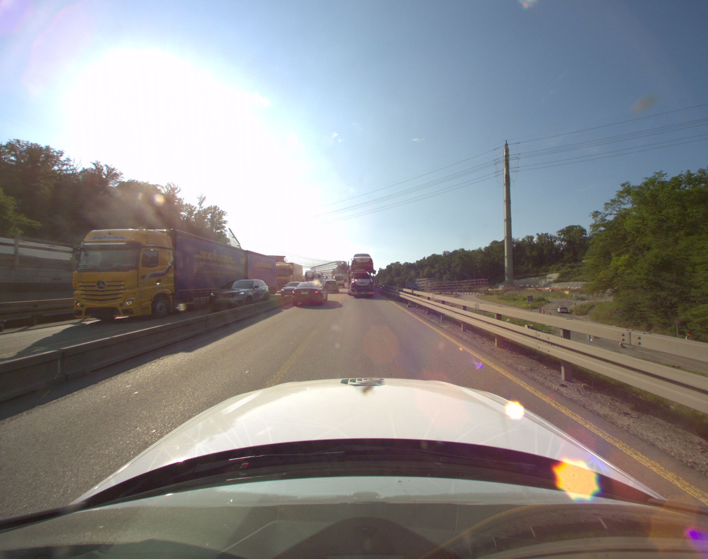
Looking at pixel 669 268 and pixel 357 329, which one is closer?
pixel 357 329

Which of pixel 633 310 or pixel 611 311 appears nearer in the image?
pixel 633 310

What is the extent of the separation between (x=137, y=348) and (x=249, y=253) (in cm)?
1664

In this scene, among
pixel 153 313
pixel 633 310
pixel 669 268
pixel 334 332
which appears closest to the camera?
pixel 334 332

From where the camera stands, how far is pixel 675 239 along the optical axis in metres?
35.8

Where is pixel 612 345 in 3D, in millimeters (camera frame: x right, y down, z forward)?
(28358, 7518, 29651)

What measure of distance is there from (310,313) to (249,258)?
11.6 metres

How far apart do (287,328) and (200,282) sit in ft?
28.9

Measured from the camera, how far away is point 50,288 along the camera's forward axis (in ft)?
51.0

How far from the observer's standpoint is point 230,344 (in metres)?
6.46

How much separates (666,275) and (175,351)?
1912 inches

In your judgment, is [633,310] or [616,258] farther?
[616,258]

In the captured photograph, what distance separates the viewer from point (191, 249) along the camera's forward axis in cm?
1371

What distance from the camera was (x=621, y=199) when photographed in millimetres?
47809

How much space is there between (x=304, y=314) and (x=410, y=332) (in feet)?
19.2

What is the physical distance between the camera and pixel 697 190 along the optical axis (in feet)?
128

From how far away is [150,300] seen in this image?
429 inches

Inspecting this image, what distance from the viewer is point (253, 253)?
73.0 feet

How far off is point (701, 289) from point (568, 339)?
4013 centimetres

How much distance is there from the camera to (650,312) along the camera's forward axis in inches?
1445

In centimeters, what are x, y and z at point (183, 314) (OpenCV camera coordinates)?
(-869, 177, 1312)

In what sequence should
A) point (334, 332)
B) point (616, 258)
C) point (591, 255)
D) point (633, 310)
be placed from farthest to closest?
point (591, 255) > point (616, 258) > point (633, 310) > point (334, 332)

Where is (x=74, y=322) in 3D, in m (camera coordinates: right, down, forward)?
(-11.74, 1.82, 10.95)
